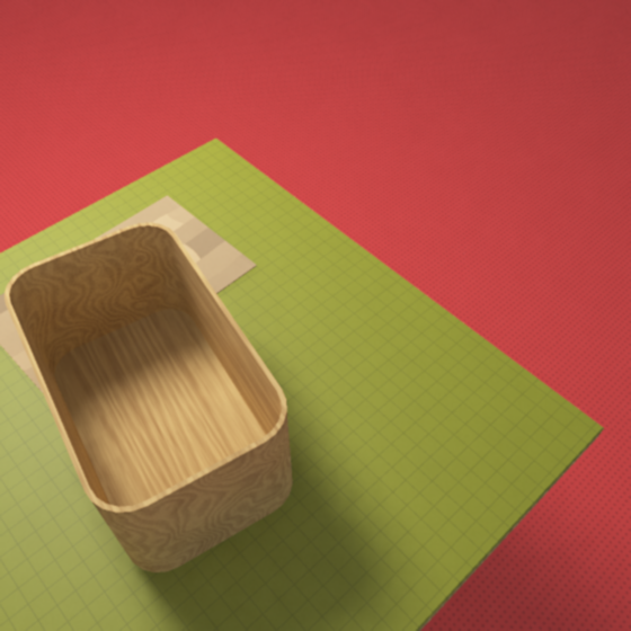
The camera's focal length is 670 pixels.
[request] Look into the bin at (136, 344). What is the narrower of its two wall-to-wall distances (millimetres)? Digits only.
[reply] 207
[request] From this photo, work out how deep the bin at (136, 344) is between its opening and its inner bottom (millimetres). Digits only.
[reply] 174
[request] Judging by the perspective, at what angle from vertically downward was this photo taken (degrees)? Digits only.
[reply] 38
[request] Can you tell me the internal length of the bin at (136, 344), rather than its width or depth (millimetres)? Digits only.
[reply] 353
